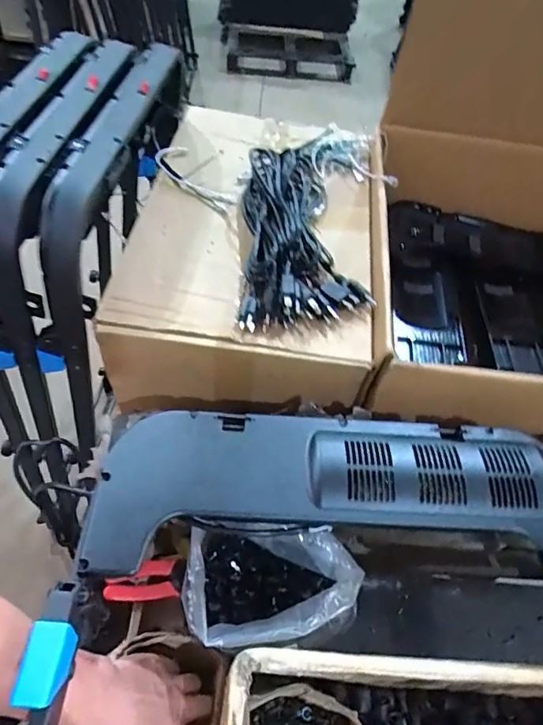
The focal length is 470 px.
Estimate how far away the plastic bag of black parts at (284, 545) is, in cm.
51.7
